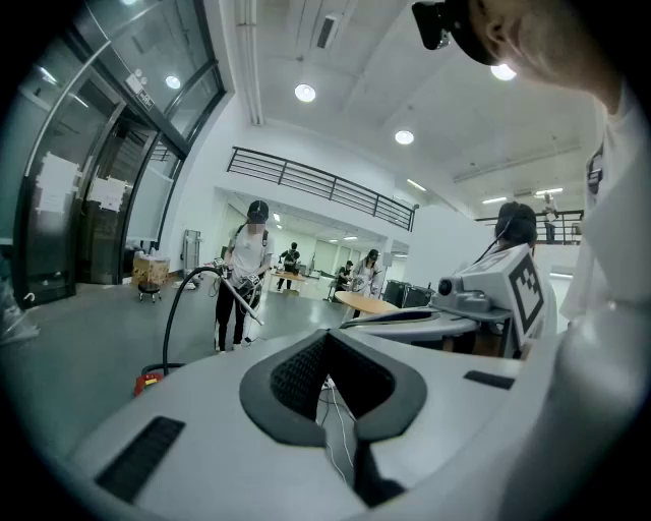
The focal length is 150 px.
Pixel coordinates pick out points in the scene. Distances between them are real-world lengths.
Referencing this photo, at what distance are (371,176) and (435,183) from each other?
2927mm

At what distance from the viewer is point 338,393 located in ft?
3.771

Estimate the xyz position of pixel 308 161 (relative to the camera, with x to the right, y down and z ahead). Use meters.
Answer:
(-0.543, -2.787, 4.100)

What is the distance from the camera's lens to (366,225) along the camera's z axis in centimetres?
447.6

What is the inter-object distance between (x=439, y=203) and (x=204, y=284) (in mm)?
9334

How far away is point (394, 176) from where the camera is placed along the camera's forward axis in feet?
16.158

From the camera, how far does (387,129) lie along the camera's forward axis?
3.786 meters

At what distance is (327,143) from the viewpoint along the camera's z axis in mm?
4227

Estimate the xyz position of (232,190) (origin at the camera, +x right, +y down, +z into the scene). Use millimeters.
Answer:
(-2452, -1681, 3439)

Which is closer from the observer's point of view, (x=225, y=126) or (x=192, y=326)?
(x=192, y=326)

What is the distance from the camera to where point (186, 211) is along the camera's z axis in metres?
2.492

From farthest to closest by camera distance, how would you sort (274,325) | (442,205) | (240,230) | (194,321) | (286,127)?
(442,205)
(286,127)
(274,325)
(194,321)
(240,230)

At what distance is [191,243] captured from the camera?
9.318 ft

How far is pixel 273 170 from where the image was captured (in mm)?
3834

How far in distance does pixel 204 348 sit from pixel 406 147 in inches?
264.38

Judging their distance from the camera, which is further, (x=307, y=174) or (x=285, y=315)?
(x=307, y=174)

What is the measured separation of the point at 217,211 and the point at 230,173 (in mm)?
1204

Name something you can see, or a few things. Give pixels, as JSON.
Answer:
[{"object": "vacuum cleaner", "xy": [149, 382]}]
